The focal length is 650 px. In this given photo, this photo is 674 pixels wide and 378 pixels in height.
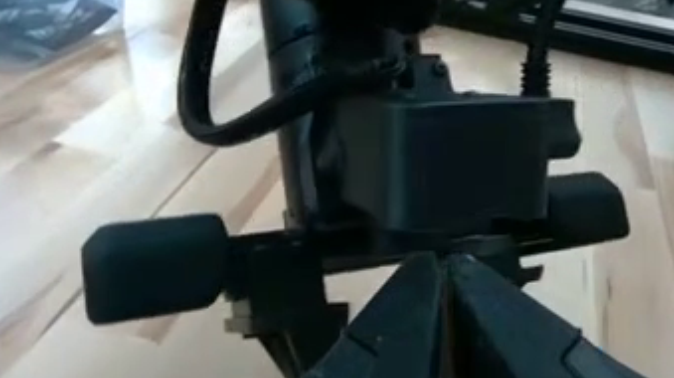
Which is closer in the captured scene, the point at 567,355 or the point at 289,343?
the point at 567,355

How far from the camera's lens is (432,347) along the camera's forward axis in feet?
0.24

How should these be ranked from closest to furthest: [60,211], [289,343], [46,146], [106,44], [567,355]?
[567,355] → [289,343] → [60,211] → [46,146] → [106,44]

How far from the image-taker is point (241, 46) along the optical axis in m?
0.51

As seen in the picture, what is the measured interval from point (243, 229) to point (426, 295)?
0.809 feet

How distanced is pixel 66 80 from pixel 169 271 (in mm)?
295

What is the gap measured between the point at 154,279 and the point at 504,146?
0.11m

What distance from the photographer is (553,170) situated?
0.41 metres

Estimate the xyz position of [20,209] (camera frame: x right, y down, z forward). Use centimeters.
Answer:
(-15.3, 1.0, 32.5)

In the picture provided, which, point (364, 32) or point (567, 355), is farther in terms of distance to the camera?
point (364, 32)

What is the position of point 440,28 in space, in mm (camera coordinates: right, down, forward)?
(96, -149, 589)

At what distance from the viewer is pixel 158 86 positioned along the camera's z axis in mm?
444

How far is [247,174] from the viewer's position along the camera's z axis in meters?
0.37

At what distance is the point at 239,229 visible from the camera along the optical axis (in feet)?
1.07

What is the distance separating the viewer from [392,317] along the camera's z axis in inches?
3.13

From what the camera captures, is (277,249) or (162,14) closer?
(277,249)

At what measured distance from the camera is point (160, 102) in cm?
42.5

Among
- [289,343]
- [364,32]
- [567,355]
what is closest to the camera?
[567,355]

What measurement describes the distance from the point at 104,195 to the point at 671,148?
0.38m

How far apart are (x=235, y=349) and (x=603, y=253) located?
199mm

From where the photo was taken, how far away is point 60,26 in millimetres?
476

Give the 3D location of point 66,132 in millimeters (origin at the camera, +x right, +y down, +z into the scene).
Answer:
(-156, -33, 385)

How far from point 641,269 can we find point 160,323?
0.24 m
